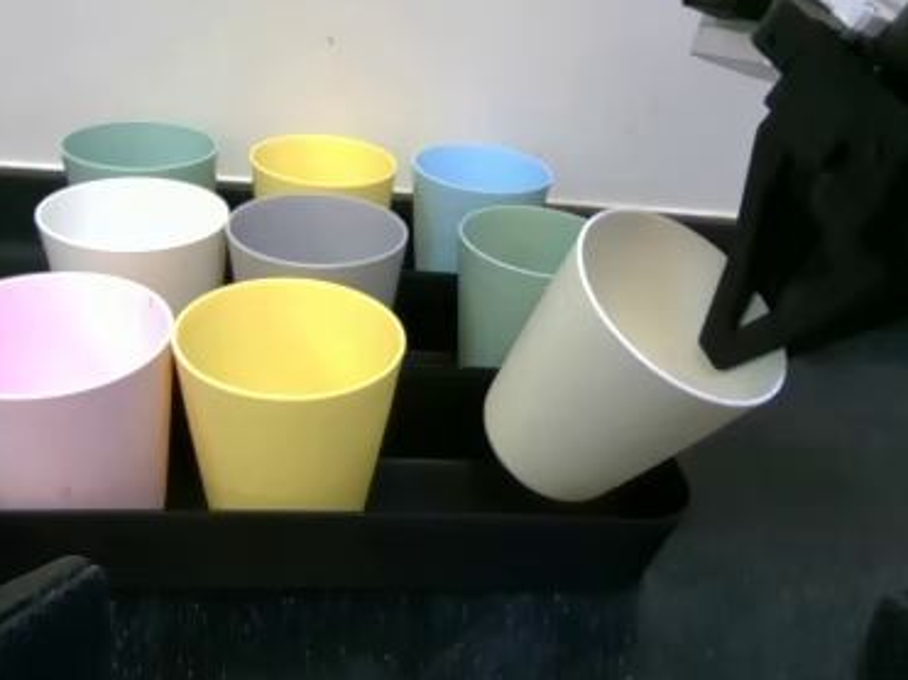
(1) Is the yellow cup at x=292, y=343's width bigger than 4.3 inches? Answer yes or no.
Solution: No.
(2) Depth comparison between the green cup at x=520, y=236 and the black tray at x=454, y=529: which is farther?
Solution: The green cup.
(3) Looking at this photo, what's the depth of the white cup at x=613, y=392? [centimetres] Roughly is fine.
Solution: 23 centimetres.
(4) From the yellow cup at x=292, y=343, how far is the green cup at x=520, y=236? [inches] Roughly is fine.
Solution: 5 inches.
